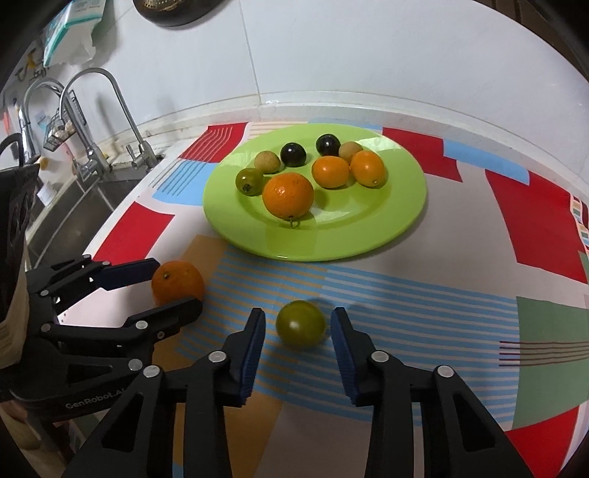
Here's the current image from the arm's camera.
Is the loose green fruit located at <301, 324> in excess of 0.2 meters from the lens? No
what depth is pixel <411, 298> at
In meters, please. ~0.139 meters
Estimate the distance from the camera to pixel <252, 89>. In meters, please. ~0.284 meters
Looking at this photo, what's the depth of pixel <356, 423> (meters)? ~0.098 meters
Need to know the nearer one: pixel <228, 198> or pixel <378, 291>. Pixel <378, 291>
how far away is pixel <329, 219> from the camera in this shot
In meters, please. ~0.183 meters
For the log: distance between pixel <153, 358> and the loose green fruit located at <301, 324> (meters)? ~0.119 meters
